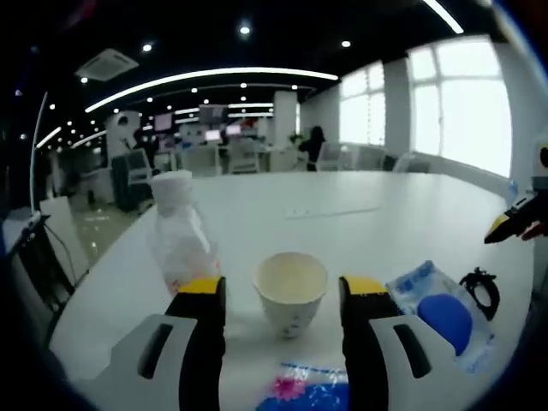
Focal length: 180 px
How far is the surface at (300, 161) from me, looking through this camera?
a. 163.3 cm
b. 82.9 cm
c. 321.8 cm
c
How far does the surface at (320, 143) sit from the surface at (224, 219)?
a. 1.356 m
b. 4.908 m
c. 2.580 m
c
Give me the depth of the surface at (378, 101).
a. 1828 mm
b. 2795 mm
b
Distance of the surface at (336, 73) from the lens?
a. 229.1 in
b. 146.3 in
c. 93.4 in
b
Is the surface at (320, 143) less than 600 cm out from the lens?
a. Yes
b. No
a
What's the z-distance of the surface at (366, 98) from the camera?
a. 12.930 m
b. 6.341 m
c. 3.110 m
c
